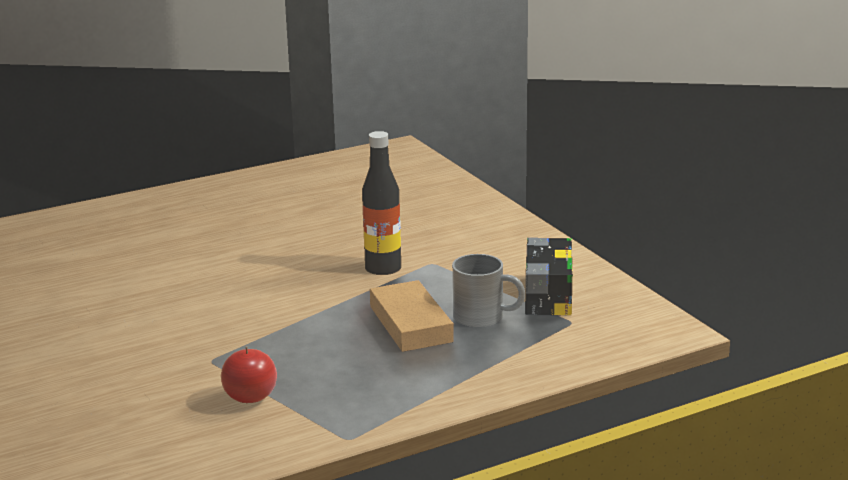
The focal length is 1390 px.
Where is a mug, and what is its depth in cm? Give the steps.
Location: (481, 290)
Edges: (488, 255), (488, 325)
Size in pixels = 325 − 255 = 70 px
Physical size ≈ 10.9 cm
Depth = focal length × physical size ÷ size in pixels = 1390 × 10.9 ÷ 70 = 216.4 cm
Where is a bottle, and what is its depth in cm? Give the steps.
Location: (381, 211)
Edges: (378, 131), (383, 274)
Size in pixels = √((383 − 378)² + (274 − 131)²) = 143 px
Physical size ≈ 23.7 cm
Depth = focal length × physical size ÷ size in pixels = 1390 × 23.7 ÷ 143 = 230.4 cm
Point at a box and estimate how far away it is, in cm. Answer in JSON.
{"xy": [411, 315], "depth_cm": 204.7}
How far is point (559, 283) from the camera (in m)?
2.084
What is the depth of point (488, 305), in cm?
206.7
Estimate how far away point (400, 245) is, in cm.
225.2
